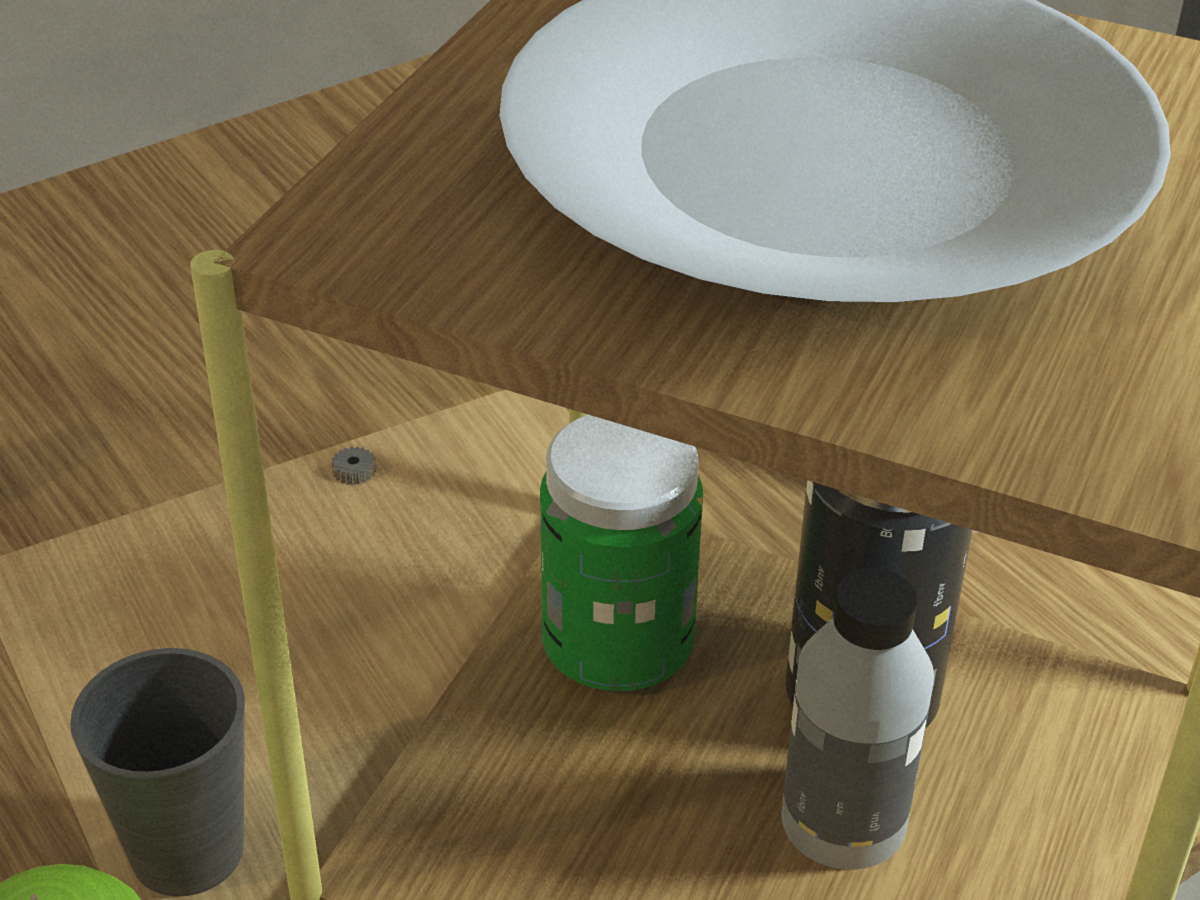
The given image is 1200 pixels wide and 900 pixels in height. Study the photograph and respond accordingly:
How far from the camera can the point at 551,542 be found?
808mm

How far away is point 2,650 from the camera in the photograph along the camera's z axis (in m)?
0.889

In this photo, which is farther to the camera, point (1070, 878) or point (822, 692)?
point (1070, 878)

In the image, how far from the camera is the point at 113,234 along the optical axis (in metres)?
1.145

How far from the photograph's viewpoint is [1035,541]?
0.500 metres

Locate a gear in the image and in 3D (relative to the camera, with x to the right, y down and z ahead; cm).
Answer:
(353,465), at (-12.6, 0.8, 97.8)

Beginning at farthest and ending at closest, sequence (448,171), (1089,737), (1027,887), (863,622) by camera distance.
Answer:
(1089,737)
(1027,887)
(863,622)
(448,171)

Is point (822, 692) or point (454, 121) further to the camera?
point (822, 692)

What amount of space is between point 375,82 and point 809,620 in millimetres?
627

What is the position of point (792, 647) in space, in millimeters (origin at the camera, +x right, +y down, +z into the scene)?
(83, 85, 824)

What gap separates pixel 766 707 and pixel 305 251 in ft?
1.184

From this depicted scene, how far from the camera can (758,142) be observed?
0.615 metres

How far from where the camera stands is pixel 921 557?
75.0 centimetres

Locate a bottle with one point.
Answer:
(858,725)

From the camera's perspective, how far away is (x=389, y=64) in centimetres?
313.7

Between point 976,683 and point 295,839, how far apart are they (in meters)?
0.313

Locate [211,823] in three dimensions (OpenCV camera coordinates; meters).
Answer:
(-0.153, 0.147, 0.757)

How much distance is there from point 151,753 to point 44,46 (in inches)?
102.76

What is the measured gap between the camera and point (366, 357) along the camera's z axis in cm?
105.8
